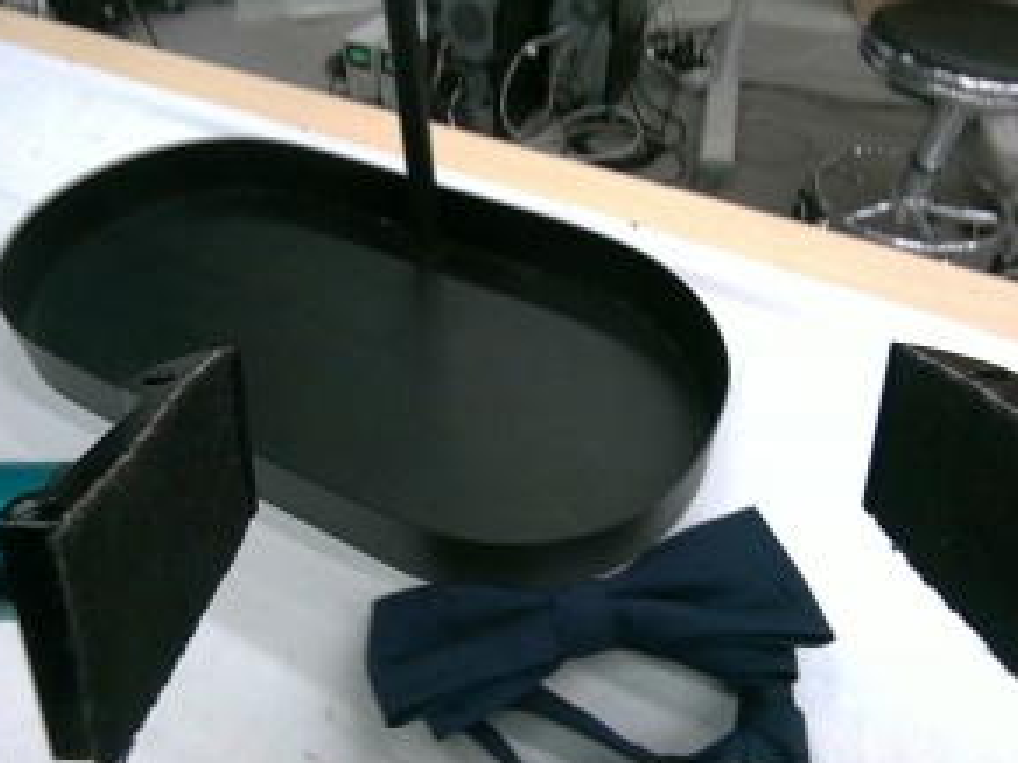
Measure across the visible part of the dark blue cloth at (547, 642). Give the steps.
Actual size ≈ 11.7 cm
Edge pixels: (369, 642), (827, 642)
Size in the image = 827 - 369 = 458 px
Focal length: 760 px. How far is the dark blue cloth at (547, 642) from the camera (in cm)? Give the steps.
Distance = focal length * actual size / size in the image = 760 * 11.7 / 458 = 19.4 cm
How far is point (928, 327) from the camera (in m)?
0.318
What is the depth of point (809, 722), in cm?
20.4
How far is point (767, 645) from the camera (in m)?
0.188
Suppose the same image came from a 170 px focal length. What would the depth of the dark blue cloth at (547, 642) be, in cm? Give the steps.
Distance = focal length * actual size / size in the image = 170 * 11.7 / 458 = 4.3 cm
